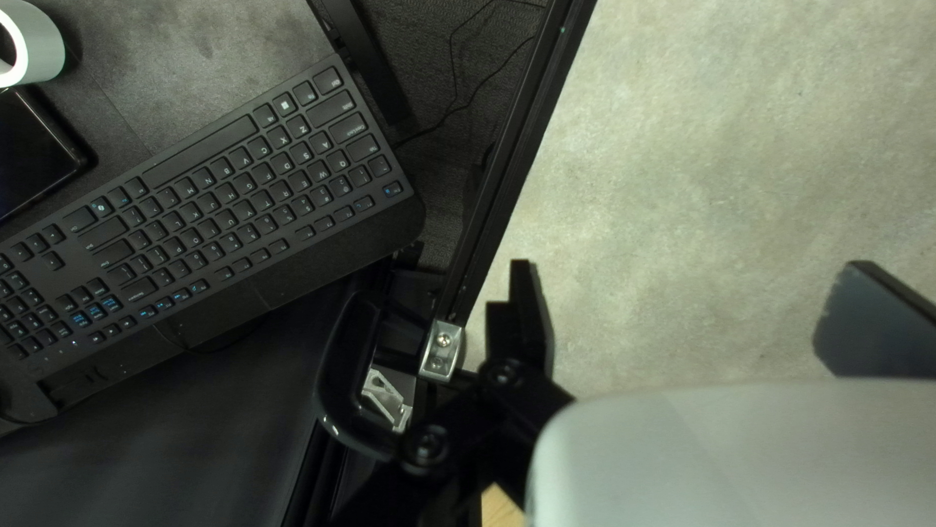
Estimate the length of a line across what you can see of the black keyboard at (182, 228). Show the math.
Actual size ≈ 12.5 cm
Edges: (146, 162), (218, 291)
Apparent size = √((218 - 146)² + (291 - 162)²) = 148 px
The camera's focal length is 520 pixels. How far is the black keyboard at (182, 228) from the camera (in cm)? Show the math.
Distance from the camera = focal length × actual size / apparent size = 520 × 12.5 / 148 = 43.9 cm
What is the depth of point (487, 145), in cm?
116.7
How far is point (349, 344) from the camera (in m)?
0.39
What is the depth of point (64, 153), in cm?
43.6
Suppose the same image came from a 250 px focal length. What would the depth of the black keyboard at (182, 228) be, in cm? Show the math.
Distance from the camera = focal length × actual size / apparent size = 250 × 12.5 / 148 = 21.1 cm
